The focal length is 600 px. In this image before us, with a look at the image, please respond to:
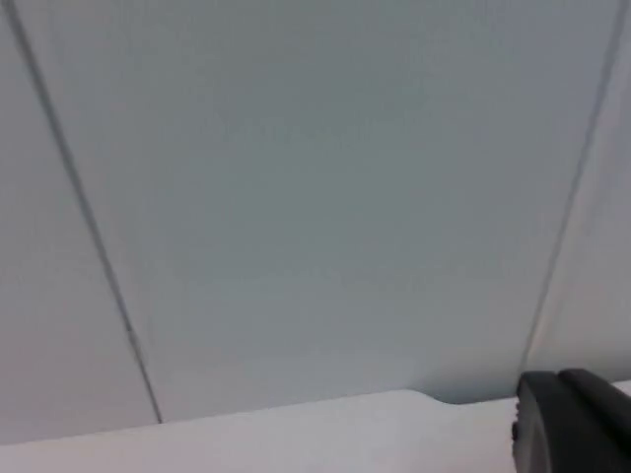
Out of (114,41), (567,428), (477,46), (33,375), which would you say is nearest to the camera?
(567,428)

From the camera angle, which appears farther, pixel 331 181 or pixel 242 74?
pixel 331 181

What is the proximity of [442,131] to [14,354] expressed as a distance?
1.360ft

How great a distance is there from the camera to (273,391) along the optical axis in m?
0.634

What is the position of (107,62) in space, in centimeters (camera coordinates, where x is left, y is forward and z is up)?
(13.4, 38.6, 11.7)

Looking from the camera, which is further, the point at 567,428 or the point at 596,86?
the point at 596,86

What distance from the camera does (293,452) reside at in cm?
61.1

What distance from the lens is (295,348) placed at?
1.948 ft

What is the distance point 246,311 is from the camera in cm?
55.1

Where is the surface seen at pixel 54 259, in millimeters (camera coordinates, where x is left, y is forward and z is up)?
(208, 479, -10)

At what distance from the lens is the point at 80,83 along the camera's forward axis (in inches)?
15.40

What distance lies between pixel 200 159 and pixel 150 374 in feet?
0.818

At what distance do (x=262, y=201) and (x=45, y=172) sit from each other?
6.11 inches

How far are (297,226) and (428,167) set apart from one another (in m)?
0.115

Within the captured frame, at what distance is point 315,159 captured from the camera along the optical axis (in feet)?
1.498

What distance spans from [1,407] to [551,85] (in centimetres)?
56.5

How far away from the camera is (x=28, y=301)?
503 millimetres

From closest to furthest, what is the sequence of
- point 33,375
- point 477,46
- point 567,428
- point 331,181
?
point 567,428
point 477,46
point 331,181
point 33,375

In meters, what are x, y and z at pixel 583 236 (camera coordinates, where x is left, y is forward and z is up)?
(-0.239, 0.552, 0.009)

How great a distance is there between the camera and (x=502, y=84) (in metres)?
0.443

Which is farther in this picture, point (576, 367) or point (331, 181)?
point (576, 367)

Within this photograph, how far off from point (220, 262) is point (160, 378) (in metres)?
0.161

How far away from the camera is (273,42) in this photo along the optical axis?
395mm
